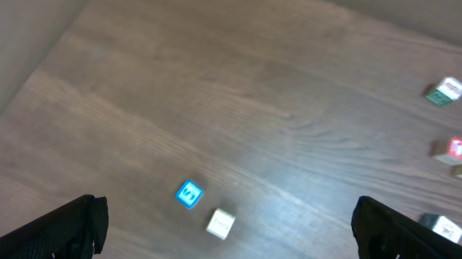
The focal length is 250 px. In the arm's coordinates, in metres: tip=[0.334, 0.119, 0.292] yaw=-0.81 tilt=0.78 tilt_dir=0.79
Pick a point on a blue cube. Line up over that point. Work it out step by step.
Blue cube: pixel (190, 194)
Where the gripper would land: (223, 206)
Gap right in the image: about -0.049 m
Gap up in the image: about 0.017 m
Image right, in the arm's axes = (cos(yaw), sin(yaw)) = (cos(-0.81), sin(-0.81)) = (0.689, -0.724)
Image up, in the arm's axes = (-sin(yaw), cos(yaw)) = (0.724, 0.689)
Move = gap right * image right + gap up * image up = -0.049 * (0.689, -0.724) + 0.017 * (0.724, 0.689) = (-0.021, 0.047) m
New position = tip + move = (0.334, 0.119) + (-0.021, 0.047) = (0.313, 0.166) m
Distance to move = sqrt((-0.021)^2 + 0.047^2) = 0.051 m
Lined up already (within 0.02 m)? 0.051 >= 0.02, so no
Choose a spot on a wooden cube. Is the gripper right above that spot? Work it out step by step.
Wooden cube: pixel (447, 151)
Where the gripper would land: (223, 206)
Gap right in the image: about 0.336 m
Gap up in the image: about 0.080 m
Image right, in the arm's axes = (cos(yaw), sin(yaw)) = (cos(-0.81), sin(-0.81)) = (0.689, -0.724)
Image up, in the arm's axes = (-sin(yaw), cos(yaw)) = (0.724, 0.689)
Move = gap right * image right + gap up * image up = 0.336 * (0.689, -0.724) + 0.080 * (0.724, 0.689) = (0.289, -0.188) m
New position = tip + move = (0.334, 0.119) + (0.289, -0.188) = (0.623, -0.069) m
Distance to move = sqrt(0.289^2 + (-0.188)^2) = 0.345 m
Lined up (within 0.02 m)? 0.345 >= 0.02, so no
